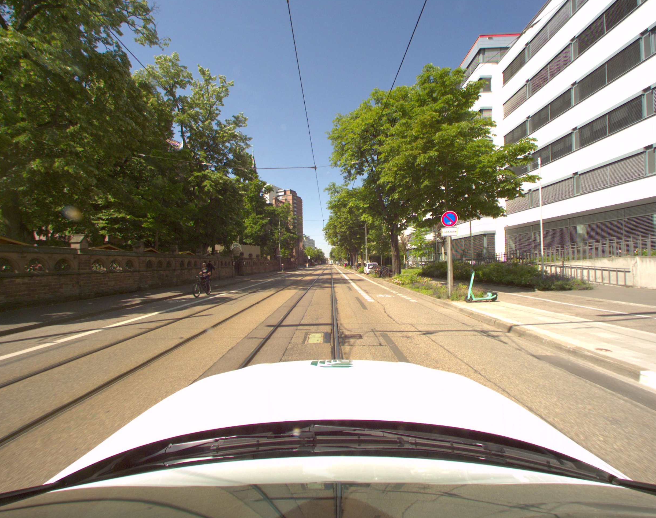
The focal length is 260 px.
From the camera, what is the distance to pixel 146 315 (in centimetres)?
839

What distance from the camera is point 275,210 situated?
62.0 metres

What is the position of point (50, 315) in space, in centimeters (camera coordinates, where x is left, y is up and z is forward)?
(923, -185, 866)

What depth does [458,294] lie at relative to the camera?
33.3 ft

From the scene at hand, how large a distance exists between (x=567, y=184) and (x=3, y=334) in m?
29.1

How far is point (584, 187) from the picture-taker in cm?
1747

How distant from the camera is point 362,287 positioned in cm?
1620

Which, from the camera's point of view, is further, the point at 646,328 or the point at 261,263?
the point at 261,263

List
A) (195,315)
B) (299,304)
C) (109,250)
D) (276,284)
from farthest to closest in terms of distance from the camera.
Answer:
1. (276,284)
2. (109,250)
3. (299,304)
4. (195,315)

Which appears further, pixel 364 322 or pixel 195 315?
pixel 195 315

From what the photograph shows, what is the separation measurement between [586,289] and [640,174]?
9482 mm

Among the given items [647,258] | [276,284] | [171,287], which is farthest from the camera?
[276,284]

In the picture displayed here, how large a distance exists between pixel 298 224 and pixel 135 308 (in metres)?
53.0

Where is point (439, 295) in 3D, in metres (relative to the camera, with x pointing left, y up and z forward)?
(-4.48, -1.44, 10.41)

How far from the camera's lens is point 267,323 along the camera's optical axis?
266 inches

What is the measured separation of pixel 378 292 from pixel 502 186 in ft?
22.5

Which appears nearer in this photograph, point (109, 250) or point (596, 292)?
point (596, 292)

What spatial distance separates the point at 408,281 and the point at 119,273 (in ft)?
53.1

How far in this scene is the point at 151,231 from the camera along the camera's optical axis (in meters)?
23.2

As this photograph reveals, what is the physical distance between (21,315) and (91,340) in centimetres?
579

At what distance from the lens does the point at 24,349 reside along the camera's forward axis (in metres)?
5.20

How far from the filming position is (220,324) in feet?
21.8

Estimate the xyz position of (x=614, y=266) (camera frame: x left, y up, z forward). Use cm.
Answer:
(-1293, -34, 1173)
